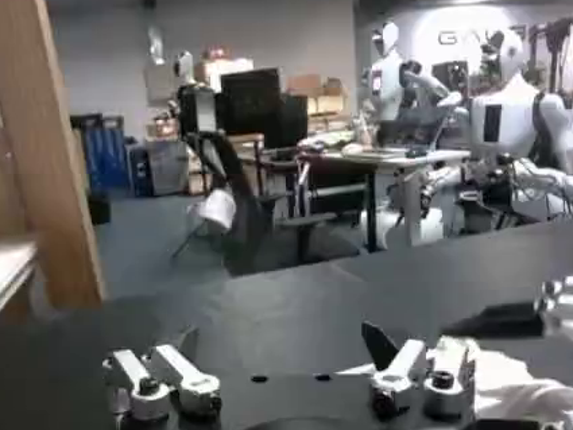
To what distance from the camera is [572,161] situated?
6.065 feet

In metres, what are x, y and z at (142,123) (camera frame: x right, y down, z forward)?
(-2.049, -1.295, 6.220)

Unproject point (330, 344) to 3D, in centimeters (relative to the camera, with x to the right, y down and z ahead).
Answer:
(4.4, 13.1, 45.0)

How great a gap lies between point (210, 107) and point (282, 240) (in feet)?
6.350

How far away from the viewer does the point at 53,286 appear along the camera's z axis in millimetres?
1146

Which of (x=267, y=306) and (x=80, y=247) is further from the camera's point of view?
(x=80, y=247)

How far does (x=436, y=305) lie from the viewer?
515 millimetres

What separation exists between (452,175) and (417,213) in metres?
0.530

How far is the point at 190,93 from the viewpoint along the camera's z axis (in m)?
3.342

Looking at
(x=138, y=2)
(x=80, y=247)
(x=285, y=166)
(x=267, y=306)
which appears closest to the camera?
(x=267, y=306)

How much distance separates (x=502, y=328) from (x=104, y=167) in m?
6.781

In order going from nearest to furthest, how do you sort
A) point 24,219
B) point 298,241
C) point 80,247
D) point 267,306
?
point 267,306 → point 80,247 → point 24,219 → point 298,241

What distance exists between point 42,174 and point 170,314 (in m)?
0.774

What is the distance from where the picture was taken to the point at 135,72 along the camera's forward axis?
6.101 metres

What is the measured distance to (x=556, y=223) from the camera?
772 millimetres

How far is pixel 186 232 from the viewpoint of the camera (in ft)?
14.275

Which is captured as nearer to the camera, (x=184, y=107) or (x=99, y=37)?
(x=184, y=107)

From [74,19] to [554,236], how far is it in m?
6.698

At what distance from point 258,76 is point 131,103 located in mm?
4292

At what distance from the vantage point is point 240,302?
1.856 ft

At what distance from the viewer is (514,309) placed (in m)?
0.278

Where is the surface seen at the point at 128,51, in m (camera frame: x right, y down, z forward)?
(-2.175, -2.239, 6.043)

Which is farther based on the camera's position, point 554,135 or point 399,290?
point 554,135
